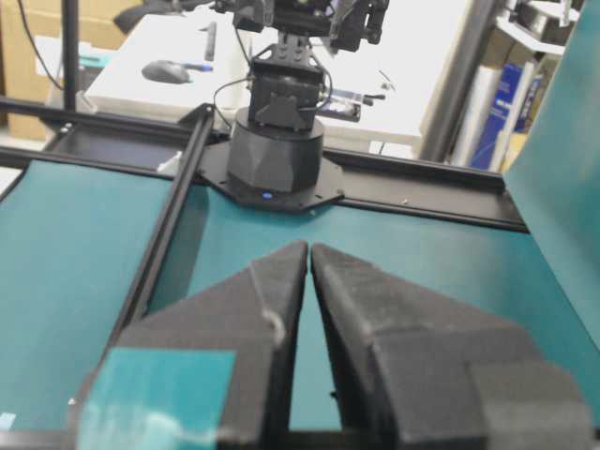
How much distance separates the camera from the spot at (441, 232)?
82.2cm.
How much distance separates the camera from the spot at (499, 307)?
69.0cm.
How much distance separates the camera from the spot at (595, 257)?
66.6cm.
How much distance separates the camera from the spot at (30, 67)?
234.9cm.
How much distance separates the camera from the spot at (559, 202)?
75.6cm.
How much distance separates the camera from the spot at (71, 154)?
83.9cm.
